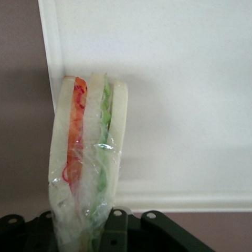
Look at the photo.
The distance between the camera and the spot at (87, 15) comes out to 17.5 cm.
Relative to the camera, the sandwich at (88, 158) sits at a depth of 11.8 cm.
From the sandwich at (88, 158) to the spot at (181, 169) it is 13.8 cm.
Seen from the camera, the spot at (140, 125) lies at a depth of 20.8 cm.
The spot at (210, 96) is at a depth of 19.8 cm.
